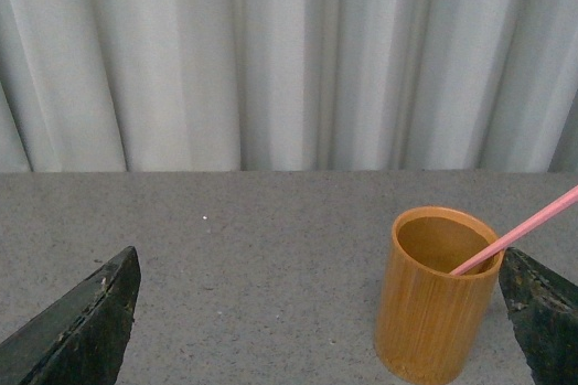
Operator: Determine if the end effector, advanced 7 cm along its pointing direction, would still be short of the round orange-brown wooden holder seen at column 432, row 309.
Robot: Yes
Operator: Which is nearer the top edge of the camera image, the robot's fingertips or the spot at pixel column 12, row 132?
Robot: The spot at pixel column 12, row 132
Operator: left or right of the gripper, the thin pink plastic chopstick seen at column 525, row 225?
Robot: right
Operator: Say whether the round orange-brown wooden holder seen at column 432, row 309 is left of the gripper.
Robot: No
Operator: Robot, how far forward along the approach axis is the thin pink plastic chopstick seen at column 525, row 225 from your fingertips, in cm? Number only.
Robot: 16.7
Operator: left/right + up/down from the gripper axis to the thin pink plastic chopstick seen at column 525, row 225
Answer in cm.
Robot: 16.8 to the right and 12.4 down
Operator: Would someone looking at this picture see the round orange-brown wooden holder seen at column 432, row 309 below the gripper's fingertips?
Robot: Yes
